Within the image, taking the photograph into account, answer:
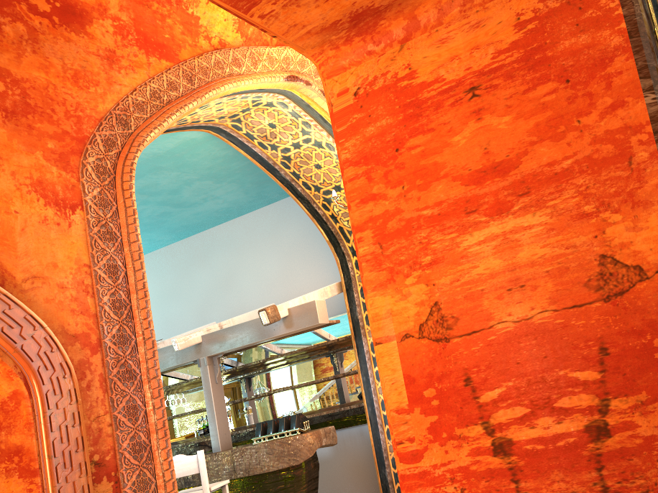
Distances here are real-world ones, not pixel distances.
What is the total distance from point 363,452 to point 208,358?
2283 millimetres

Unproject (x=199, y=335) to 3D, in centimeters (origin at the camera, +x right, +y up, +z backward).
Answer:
(-144, -106, -769)

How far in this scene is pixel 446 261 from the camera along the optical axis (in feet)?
6.53

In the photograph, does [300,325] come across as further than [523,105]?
Yes

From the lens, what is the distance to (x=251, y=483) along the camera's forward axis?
274 inches

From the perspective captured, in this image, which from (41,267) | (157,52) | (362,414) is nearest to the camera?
(41,267)

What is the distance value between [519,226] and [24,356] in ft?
8.70

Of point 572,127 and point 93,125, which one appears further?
point 93,125

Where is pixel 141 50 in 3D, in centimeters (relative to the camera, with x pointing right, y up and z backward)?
(-123, 131, -472)

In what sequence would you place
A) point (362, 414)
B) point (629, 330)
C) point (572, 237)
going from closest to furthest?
1. point (629, 330)
2. point (572, 237)
3. point (362, 414)

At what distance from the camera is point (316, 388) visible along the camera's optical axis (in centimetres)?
846

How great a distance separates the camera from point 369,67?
88.4 inches

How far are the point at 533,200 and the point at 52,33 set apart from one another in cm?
342

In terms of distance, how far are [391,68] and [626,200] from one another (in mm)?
961

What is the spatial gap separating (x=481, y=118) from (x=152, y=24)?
3521 millimetres

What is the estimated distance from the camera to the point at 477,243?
1926 millimetres

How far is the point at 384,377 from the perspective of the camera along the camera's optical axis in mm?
2098

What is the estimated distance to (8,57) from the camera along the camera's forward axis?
13.0 ft

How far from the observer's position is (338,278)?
8.47m

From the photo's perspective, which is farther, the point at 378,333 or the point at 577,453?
the point at 378,333

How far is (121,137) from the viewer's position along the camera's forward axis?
14.2 feet

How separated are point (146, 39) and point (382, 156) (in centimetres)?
314

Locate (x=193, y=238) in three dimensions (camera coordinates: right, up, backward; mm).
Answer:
(-1979, 91, -10192)
